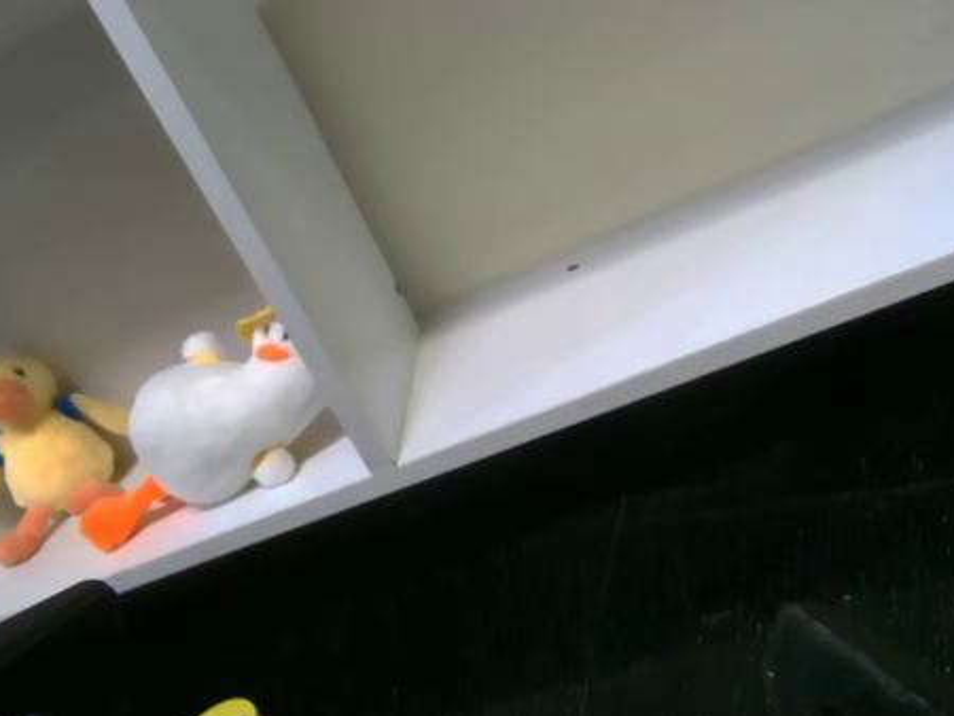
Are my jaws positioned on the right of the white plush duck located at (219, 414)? Yes
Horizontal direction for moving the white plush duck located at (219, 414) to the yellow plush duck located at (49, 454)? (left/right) Left
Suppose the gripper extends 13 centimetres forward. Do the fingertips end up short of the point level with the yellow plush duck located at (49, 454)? Yes
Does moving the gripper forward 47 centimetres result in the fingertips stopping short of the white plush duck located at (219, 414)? No
